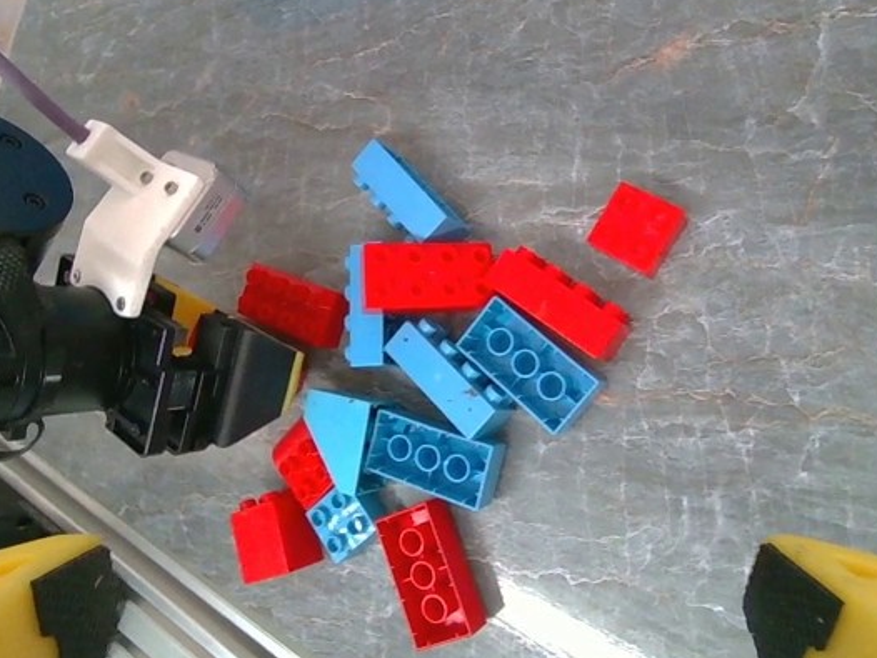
If a tracker's offset is estimated x minus true x (rightward positive), and it put the estimate on the red lego at (637,229) when the truth was the small red studded plastic brick at (410,279), is the offset positive or negative?

positive

If the gripper drifted off the small red studded plastic brick at (410,279) and ended up over the red lego at (637,229), which way did it drift, right or left?

right

